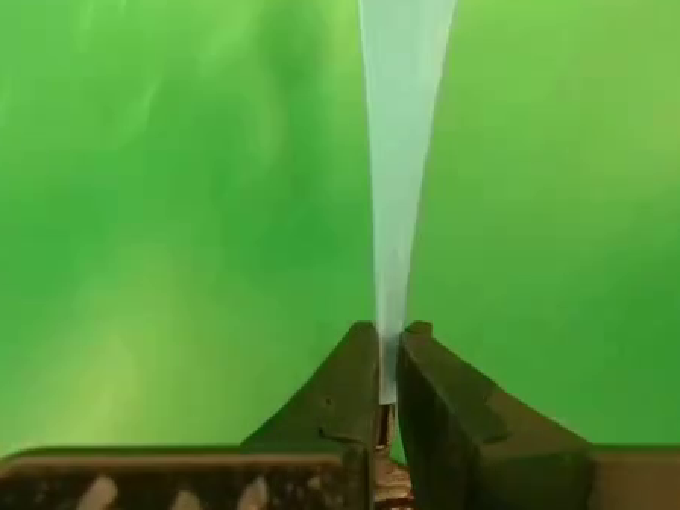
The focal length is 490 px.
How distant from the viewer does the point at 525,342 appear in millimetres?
167

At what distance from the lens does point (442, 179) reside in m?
0.15

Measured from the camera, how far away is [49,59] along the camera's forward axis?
11.3cm

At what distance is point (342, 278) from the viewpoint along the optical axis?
15.1cm

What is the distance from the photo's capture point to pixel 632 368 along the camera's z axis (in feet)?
0.56

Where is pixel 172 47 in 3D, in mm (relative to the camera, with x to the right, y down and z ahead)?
(-41, -51, 121)

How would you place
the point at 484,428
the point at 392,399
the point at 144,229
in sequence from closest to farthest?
the point at 484,428, the point at 392,399, the point at 144,229

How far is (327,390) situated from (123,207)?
0.08 m

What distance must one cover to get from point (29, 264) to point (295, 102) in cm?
8.0

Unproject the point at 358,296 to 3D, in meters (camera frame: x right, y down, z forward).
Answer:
(0.006, 0.013, 0.154)

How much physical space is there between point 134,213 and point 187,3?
54 millimetres

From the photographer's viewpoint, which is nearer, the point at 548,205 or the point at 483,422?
the point at 483,422

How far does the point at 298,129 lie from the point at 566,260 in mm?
99

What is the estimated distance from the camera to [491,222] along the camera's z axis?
0.16 m

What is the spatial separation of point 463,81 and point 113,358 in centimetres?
12.9

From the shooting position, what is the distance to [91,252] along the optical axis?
0.13 metres

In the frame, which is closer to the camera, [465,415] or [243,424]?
[465,415]

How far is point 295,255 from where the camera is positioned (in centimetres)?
14.4

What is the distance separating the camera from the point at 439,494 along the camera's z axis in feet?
0.23

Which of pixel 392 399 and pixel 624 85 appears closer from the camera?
pixel 392 399

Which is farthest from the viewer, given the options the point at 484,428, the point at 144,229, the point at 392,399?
the point at 144,229

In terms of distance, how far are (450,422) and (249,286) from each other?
0.290 feet

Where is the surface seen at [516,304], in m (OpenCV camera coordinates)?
(0.059, 0.017, 0.164)
